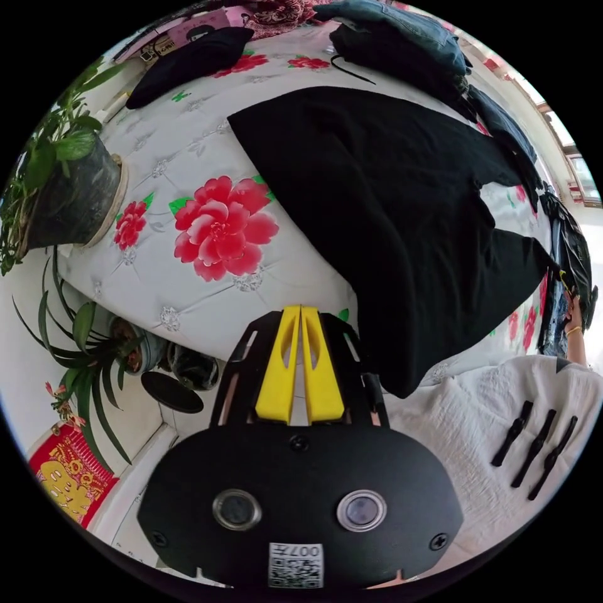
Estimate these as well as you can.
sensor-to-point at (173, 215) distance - 0.155 m
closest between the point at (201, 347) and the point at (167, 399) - The point at (201, 347)
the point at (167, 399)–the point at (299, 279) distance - 0.594 m
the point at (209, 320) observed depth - 0.169 m
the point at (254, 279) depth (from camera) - 0.167 m
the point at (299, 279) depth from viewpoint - 0.169 m
